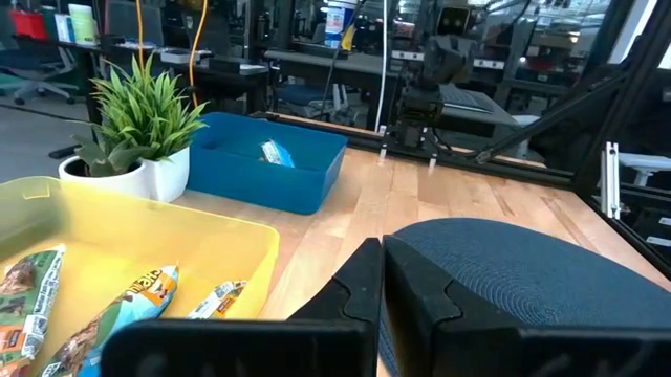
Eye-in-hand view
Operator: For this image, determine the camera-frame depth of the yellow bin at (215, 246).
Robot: 12.4 inches
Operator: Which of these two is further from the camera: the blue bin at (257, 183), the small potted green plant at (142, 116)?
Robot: the blue bin
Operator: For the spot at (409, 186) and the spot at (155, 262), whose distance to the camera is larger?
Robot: the spot at (409, 186)
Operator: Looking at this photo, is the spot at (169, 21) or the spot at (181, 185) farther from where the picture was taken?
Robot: the spot at (169, 21)
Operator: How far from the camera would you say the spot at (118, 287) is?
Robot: 11.7 inches
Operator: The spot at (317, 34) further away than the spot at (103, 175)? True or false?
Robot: true
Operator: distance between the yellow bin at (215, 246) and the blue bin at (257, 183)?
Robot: 6.0 inches
